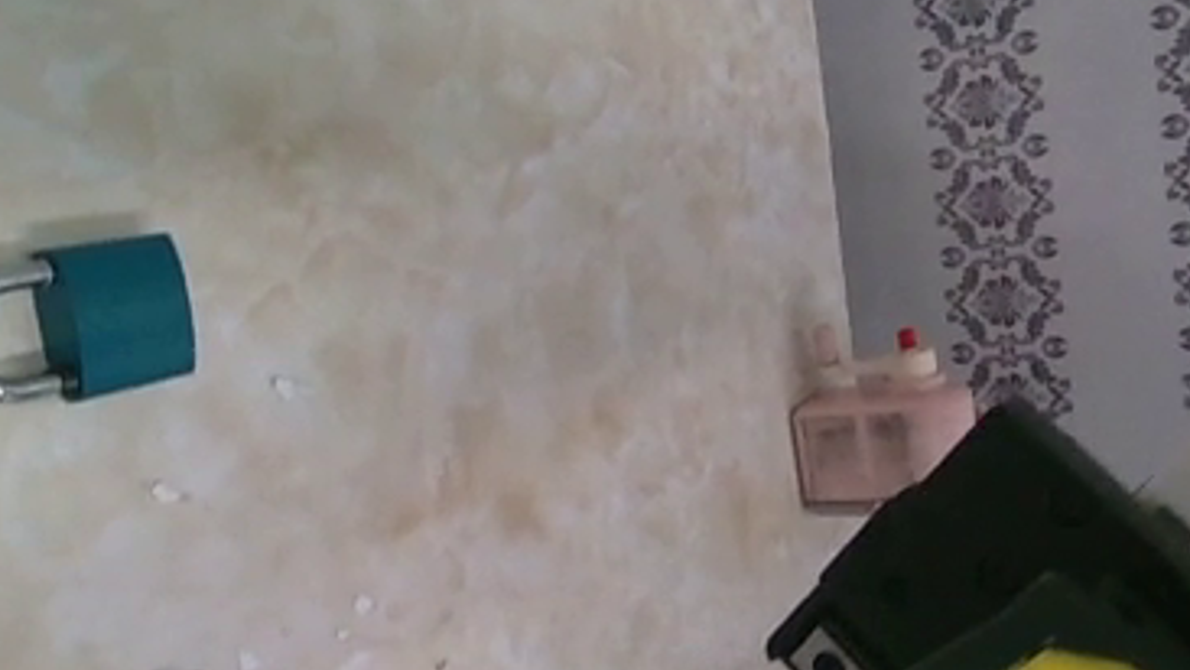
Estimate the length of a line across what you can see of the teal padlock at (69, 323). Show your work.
Real span ≈ 3.7 cm
Endpoints: (57, 249), (83, 403)
Span in the image = √((83 − 57)² + (403 − 249)²) = 156 px
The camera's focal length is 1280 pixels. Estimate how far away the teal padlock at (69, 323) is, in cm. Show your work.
Distance = focal length × real span ÷ span in the image = 1280 × 3.7 ÷ 156 = 30.4 cm
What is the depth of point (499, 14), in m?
0.474
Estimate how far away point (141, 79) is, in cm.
33.7
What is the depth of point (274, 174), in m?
0.375
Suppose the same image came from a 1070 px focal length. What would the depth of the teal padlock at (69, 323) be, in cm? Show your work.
Distance = focal length × real span ÷ span in the image = 1070 × 3.7 ÷ 156 = 25.4 cm
